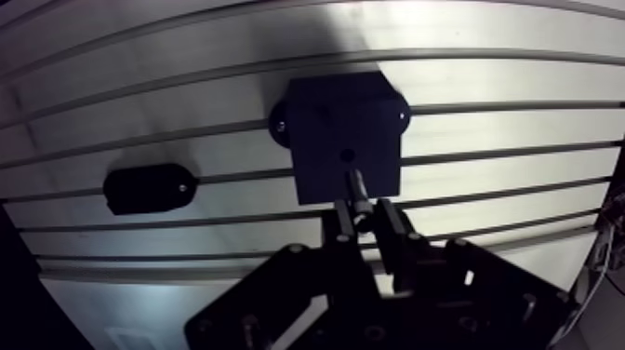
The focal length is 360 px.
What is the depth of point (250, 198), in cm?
34.4
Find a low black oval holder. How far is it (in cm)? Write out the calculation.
Pixel: (152, 189)
Edge pixels: (148, 165), (154, 213)
Apparent size = sqrt((154 - 148)^2 + (213 - 165)^2) = 48 px
Actual size: about 4.6 cm
Distance from the camera = focal length * actual size / apparent size = 360 * 4.6 / 48 = 34.5 cm
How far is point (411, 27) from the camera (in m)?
0.252
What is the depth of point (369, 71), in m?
0.272
